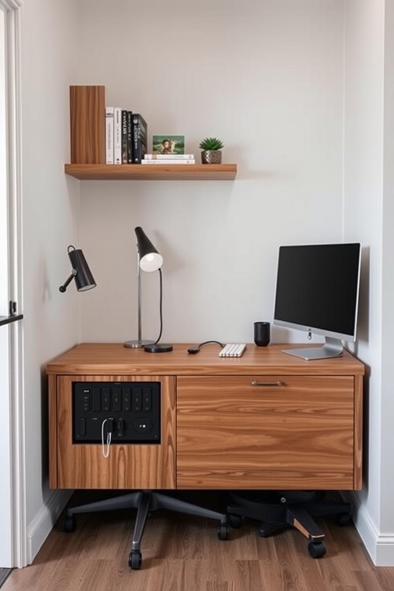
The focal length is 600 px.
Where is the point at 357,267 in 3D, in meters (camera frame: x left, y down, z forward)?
(-0.63, -0.11, 2.32)

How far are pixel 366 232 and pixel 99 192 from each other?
130 centimetres

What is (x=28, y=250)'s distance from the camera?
2217 mm

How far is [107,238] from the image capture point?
2.95 meters

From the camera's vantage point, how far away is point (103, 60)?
2.91 m

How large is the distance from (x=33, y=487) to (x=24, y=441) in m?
0.23

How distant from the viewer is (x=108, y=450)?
241 centimetres

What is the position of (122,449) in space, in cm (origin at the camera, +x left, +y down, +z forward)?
(30, 63, 242)

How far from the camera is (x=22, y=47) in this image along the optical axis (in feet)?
7.02

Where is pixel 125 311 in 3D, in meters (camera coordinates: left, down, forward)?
(0.36, 0.08, 2.96)

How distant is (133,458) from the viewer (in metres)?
2.41

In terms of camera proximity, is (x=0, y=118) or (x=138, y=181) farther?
(x=138, y=181)

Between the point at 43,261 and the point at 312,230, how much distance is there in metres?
1.30

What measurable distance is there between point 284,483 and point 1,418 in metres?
1.13

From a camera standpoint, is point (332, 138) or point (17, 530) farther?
point (332, 138)

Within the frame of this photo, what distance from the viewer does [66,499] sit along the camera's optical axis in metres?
2.79

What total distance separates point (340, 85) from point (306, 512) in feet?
6.44

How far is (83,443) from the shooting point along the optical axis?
7.95 feet

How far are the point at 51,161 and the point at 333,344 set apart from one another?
1.45 metres

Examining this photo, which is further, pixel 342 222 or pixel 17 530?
pixel 342 222

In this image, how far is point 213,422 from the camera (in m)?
2.39
